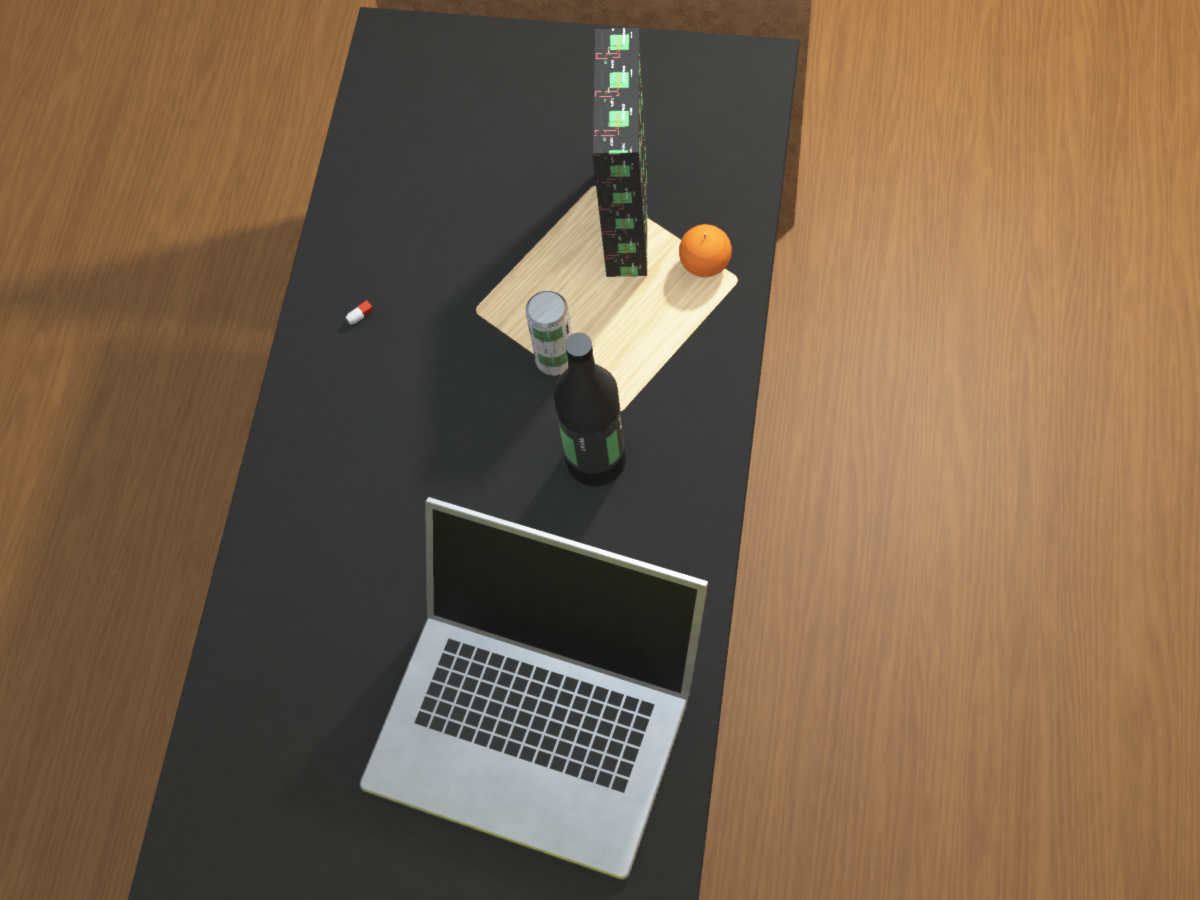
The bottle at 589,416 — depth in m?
1.92
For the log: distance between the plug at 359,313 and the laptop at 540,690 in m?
0.58
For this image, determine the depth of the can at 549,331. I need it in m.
2.05
